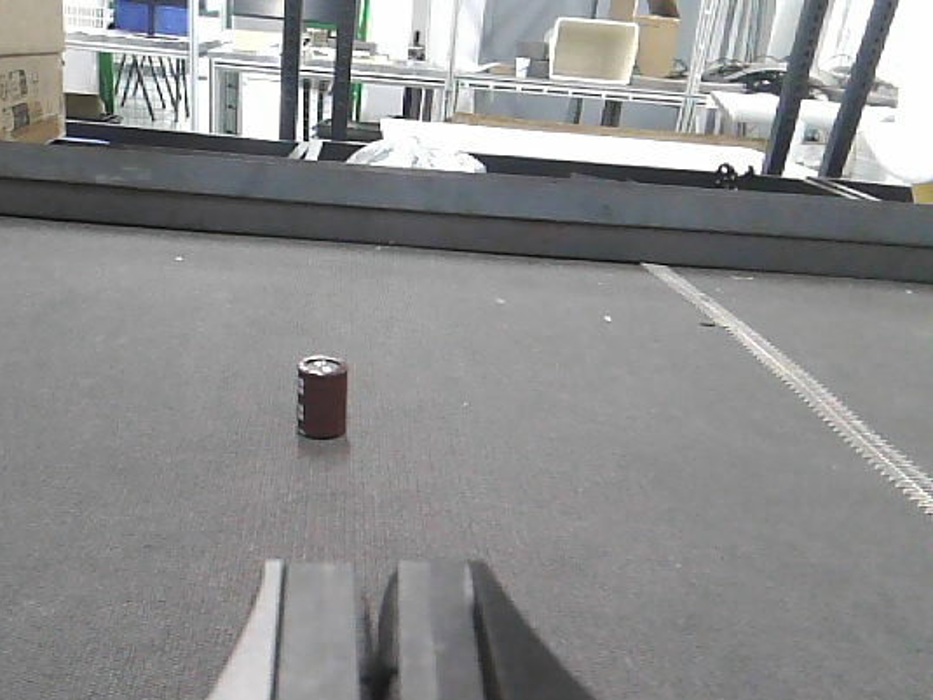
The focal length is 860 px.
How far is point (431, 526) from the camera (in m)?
0.42
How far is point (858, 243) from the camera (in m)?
0.95
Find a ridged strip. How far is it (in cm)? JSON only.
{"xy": [794, 377], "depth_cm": 65.1}
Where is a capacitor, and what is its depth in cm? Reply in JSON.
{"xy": [321, 398], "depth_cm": 48.9}
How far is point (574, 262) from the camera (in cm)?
92.8
